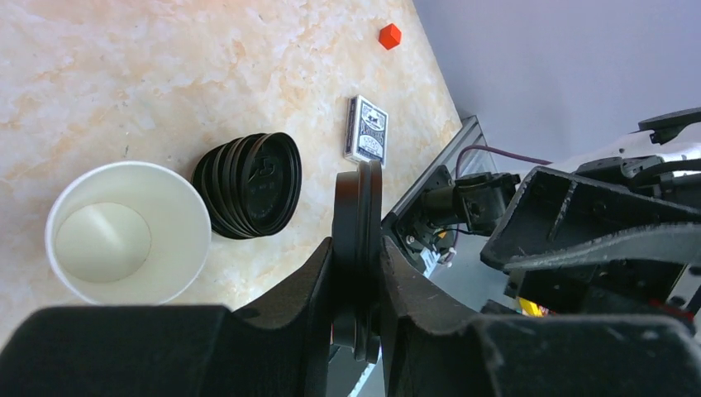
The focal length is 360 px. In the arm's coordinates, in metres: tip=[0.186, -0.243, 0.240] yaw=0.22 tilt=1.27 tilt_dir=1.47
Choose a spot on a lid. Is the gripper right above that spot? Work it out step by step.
Lid: pixel (358, 198)
Going straight down, the gripper lands at: (169, 269)
Offset right in the image ≈ -0.017 m, ignoring height (the point only appears right of the landing spot because of the viewpoint)
Offset up in the image ≈ 0.013 m
Image right, in the arm's axes = (cos(yaw), sin(yaw)) = (cos(0.22), sin(0.22)) = (0.976, 0.218)
Image up, in the arm's axes = (-sin(yaw), cos(yaw)) = (-0.218, 0.976)
Move = offset right * image right + offset up * image up = -0.017 * (0.976, 0.218) + 0.013 * (-0.218, 0.976) = (-0.019, 0.009) m
Target = tip + move = (0.186, -0.243) + (-0.019, 0.009) = (0.167, -0.234) m
Distance to move = sqrt((-0.019)^2 + 0.009^2) = 0.021 m
Lined up (within 0.02 m)? 0.021 >= 0.02, so no
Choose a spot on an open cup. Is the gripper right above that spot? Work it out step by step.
Open cup: pixel (128, 232)
Going straight down, the gripper lands at: (169, 269)
Offset right in the image ≈ -0.036 m
Offset up in the image ≈ 0.027 m
Image right, in the arm's axes = (cos(yaw), sin(yaw)) = (cos(0.22), sin(0.22)) = (0.976, 0.218)
Image up, in the arm's axes = (-sin(yaw), cos(yaw)) = (-0.218, 0.976)
Move = offset right * image right + offset up * image up = -0.036 * (0.976, 0.218) + 0.027 * (-0.218, 0.976) = (-0.041, 0.019) m
Target = tip + move = (0.186, -0.243) + (-0.041, 0.019) = (0.145, -0.224) m
Distance to move = sqrt((-0.041)^2 + 0.019^2) = 0.045 m
Lined up (within 0.02 m)? 0.045 >= 0.02, so no
